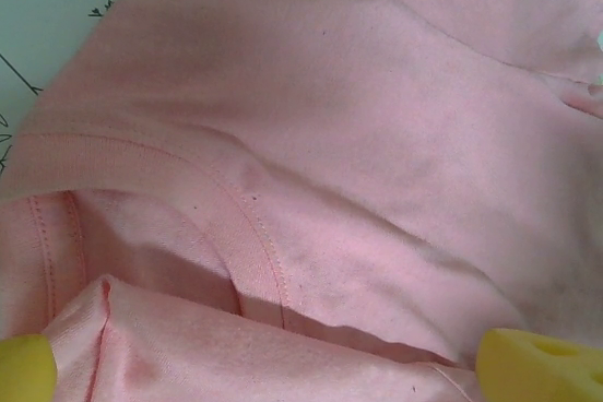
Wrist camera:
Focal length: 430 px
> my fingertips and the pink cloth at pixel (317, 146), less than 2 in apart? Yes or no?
No
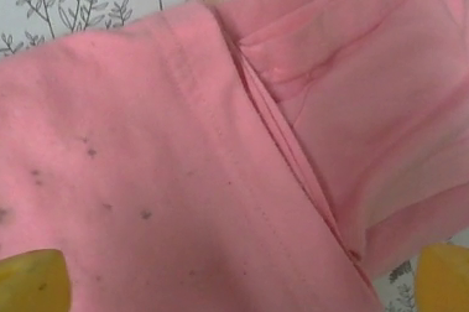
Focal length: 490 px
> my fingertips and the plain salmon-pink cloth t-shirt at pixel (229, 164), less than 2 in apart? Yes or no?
No
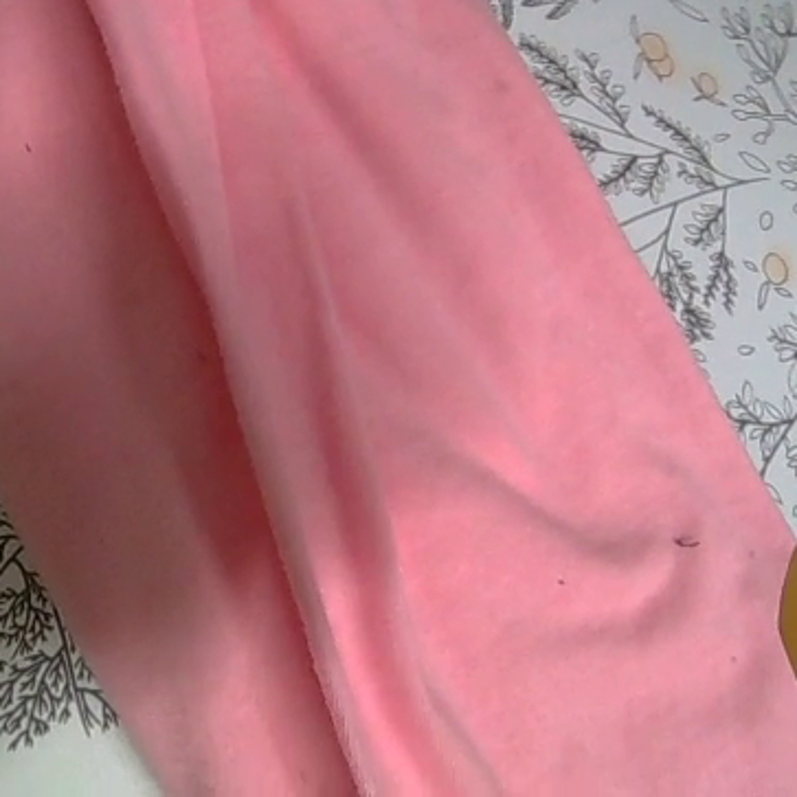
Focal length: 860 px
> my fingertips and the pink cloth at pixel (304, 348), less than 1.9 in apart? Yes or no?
No
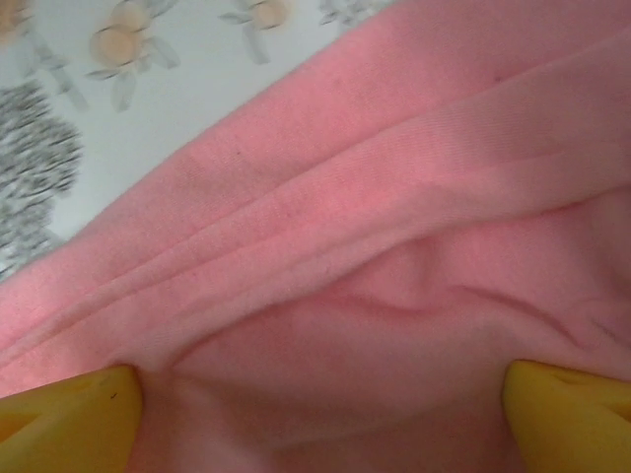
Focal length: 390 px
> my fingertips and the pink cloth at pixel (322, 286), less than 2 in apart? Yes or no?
Yes
